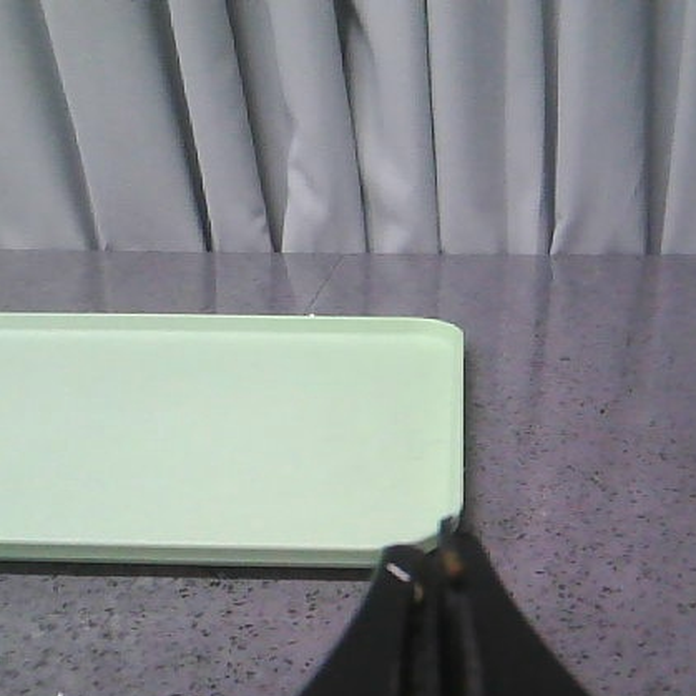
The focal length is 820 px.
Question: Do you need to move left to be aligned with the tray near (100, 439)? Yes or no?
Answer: yes

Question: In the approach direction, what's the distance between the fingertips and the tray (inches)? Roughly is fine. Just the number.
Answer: 10

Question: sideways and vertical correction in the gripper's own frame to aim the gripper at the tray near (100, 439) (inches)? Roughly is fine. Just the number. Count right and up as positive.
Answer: (-6, -4)

